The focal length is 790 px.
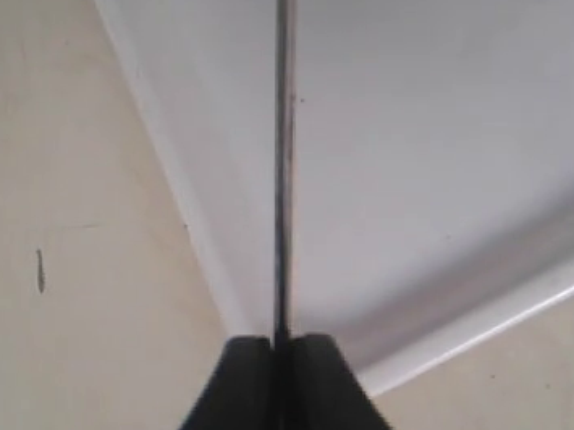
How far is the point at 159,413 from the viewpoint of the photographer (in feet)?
0.744

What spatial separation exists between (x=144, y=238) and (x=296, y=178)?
5.4 cm

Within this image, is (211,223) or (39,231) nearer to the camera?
(211,223)

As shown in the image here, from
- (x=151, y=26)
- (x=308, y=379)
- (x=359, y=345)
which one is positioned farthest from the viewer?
(x=151, y=26)

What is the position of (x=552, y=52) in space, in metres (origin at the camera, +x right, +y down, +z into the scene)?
(0.063, -0.038, 0.189)

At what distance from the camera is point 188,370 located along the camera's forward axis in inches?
8.82

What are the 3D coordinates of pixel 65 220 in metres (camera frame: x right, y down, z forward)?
(-0.071, 0.002, 0.256)

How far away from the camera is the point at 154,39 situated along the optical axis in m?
0.248

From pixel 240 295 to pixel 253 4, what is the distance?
0.085 meters

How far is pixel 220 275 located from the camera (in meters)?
0.221

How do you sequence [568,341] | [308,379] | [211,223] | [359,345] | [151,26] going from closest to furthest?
[308,379], [568,341], [359,345], [211,223], [151,26]

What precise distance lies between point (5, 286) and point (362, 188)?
0.426 feet

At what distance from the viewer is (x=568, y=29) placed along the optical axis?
187mm

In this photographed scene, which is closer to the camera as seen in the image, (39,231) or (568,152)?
(568,152)

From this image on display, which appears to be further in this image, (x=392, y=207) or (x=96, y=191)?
(x=96, y=191)

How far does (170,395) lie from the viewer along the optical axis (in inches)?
8.89

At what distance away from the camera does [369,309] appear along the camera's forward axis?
201 millimetres

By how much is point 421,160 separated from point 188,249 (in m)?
0.073

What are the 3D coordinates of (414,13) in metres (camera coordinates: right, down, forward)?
(0.033, -0.053, 0.207)

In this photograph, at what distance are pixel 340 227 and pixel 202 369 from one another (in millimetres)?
56

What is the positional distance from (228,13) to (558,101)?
10.0 cm

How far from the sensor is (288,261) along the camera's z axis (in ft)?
0.694

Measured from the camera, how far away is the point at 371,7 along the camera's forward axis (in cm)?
21.3
